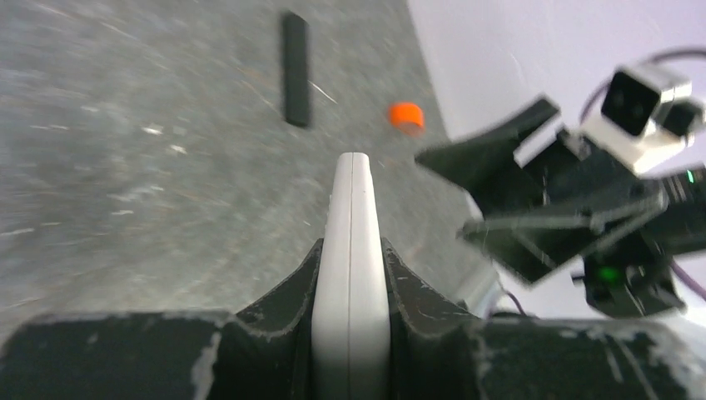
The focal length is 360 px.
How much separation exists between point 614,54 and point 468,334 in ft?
2.532

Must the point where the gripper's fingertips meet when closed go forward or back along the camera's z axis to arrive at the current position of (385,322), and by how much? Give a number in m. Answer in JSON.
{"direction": "back", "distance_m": 0.080}

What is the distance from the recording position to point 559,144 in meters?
0.292

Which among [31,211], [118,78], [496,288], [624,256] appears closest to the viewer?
[31,211]

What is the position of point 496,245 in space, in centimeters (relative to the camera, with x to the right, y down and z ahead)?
(9.0, 2.9, 23.5)

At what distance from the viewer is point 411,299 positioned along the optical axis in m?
0.085

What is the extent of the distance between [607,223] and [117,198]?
35.3 cm

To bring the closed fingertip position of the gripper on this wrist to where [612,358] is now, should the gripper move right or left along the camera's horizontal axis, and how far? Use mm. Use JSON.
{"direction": "right", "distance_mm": 25}

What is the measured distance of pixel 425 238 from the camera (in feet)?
2.032

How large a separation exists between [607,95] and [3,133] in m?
0.425

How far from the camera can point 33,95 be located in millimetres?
252

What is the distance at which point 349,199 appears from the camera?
0.429 feet

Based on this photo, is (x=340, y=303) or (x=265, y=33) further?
(x=265, y=33)

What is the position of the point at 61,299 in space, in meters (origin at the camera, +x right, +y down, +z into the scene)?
(-0.202, 0.067, 0.242)

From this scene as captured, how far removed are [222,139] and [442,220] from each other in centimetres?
44.6

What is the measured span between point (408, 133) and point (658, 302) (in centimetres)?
42.6

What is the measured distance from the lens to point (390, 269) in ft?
0.348

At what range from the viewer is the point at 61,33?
0.272m

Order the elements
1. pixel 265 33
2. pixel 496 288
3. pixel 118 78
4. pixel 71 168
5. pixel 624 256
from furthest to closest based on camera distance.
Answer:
1. pixel 496 288
2. pixel 265 33
3. pixel 624 256
4. pixel 118 78
5. pixel 71 168

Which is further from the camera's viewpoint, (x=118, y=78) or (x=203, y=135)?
(x=203, y=135)

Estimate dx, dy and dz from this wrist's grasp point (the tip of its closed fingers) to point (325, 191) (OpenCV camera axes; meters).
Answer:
(-0.041, -0.031, 0.308)

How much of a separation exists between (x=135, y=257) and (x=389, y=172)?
1.252 ft

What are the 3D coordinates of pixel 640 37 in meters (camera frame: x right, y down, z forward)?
(0.467, -0.272, 0.591)

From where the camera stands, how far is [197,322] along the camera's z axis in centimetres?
3.4

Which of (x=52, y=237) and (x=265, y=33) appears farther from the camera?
(x=265, y=33)

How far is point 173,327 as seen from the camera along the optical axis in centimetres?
3.4

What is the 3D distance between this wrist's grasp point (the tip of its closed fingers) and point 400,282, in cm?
5.5
